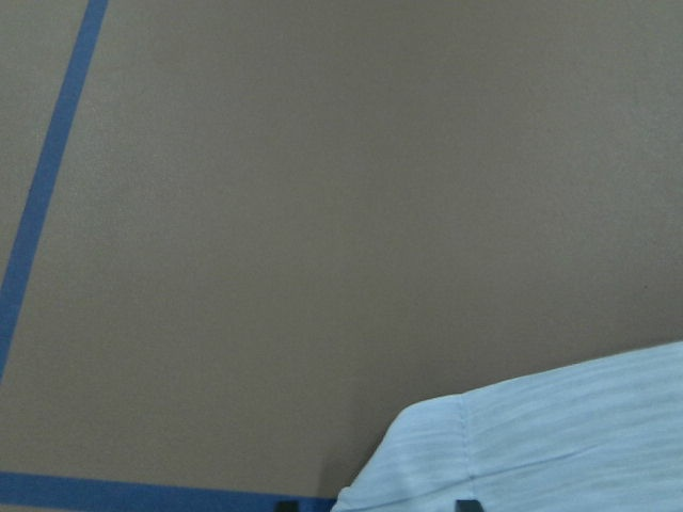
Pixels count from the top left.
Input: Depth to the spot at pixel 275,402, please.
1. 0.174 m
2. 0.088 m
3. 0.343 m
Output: 1
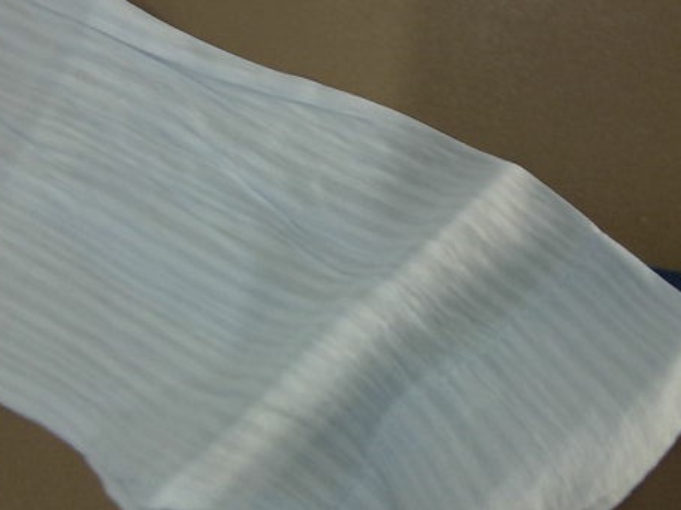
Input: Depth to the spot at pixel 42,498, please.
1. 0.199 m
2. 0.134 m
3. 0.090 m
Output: 1
